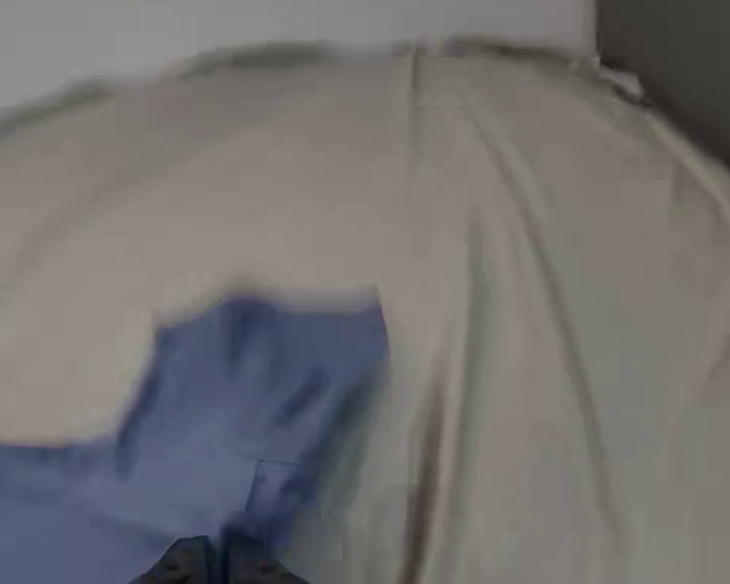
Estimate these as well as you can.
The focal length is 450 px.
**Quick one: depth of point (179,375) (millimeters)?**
Maybe 277 mm.

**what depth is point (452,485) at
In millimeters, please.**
Roughly 229 mm from the viewpoint.

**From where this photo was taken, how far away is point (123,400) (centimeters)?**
I'd say 26.8 cm.

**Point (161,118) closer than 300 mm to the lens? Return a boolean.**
False

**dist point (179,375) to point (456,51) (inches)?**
Estimated: 37.6 in.

